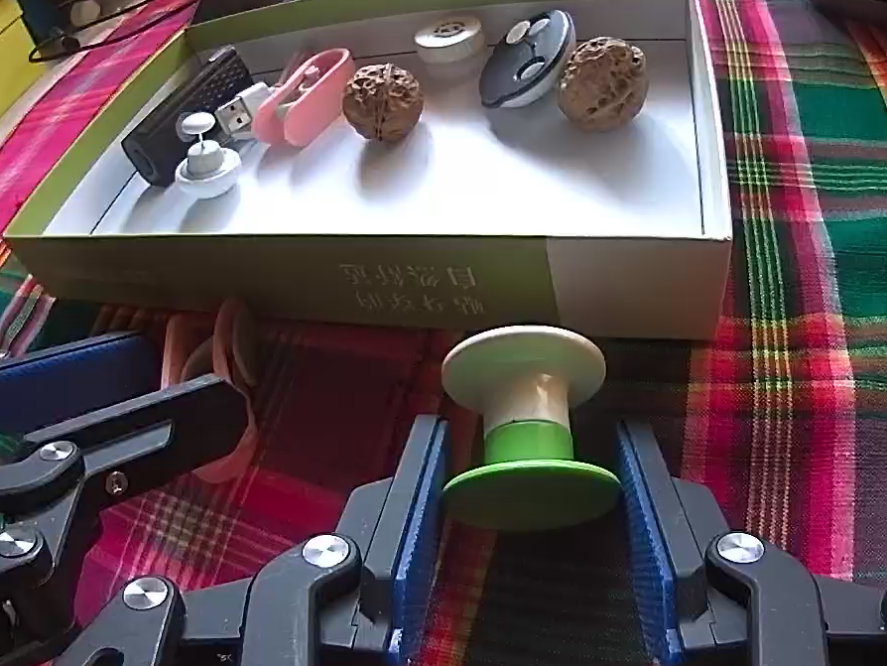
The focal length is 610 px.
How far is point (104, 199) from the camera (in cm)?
21.6
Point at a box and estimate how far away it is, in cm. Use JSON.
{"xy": [232, 280], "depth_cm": 15.3}
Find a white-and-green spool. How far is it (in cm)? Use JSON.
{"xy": [530, 409], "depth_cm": 11.1}
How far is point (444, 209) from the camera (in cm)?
18.5
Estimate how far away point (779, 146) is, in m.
0.185
